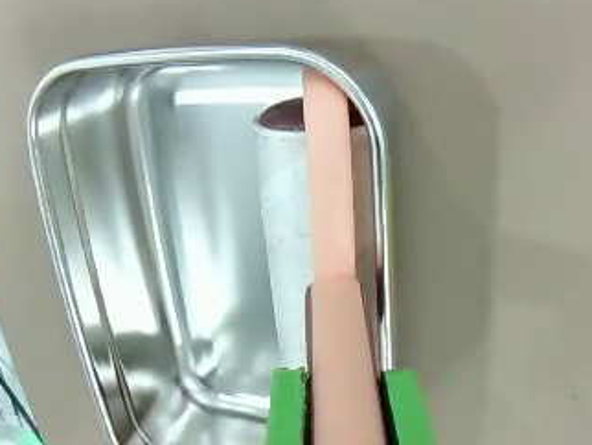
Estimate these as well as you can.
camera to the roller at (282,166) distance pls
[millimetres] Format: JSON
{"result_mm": 200}
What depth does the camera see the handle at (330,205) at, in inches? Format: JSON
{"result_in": 6.6}
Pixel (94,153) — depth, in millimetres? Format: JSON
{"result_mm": 252}
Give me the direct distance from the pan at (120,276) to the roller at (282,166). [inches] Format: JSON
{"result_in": 4.3}
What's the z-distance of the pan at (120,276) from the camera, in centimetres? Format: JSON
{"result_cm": 27.4}
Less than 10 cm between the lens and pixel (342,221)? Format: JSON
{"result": false}
